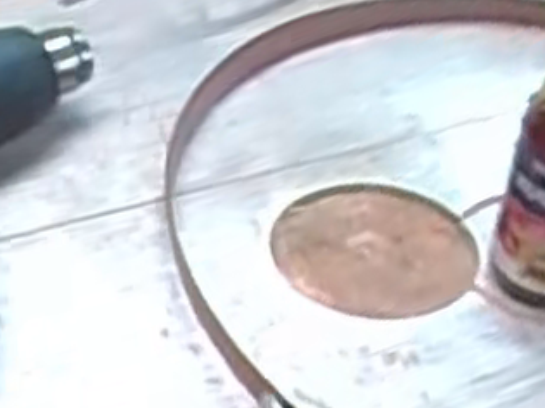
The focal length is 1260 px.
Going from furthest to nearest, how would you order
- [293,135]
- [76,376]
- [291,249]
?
[293,135] → [291,249] → [76,376]

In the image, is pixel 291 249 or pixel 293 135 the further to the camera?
pixel 293 135

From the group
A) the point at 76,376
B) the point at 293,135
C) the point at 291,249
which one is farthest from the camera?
the point at 293,135

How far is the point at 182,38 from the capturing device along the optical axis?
84.5cm

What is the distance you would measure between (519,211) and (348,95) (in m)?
0.19

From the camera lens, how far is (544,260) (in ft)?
2.10

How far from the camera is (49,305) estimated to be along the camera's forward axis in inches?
25.82

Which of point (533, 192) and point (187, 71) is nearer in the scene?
point (533, 192)

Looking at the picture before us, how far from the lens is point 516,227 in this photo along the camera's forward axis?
2.101ft

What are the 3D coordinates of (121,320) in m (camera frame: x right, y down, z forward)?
(-0.077, 0.060, 0.641)

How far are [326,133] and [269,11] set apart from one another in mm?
152

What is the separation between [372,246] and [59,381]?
0.19m

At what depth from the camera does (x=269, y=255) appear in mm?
687

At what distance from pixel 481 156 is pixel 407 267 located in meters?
0.11

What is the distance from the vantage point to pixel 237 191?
0.73 m

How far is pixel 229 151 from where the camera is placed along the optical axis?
0.75m

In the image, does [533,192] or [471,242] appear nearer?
[533,192]

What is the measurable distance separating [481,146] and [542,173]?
17.1 centimetres

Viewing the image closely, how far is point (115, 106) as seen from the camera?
77.7cm

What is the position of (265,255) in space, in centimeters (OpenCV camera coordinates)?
(-0.4, 2.8, 68.7)

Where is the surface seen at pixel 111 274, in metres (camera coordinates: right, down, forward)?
(-0.086, 0.037, 0.671)

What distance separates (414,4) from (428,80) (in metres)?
0.08

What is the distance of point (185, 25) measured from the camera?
0.86 m
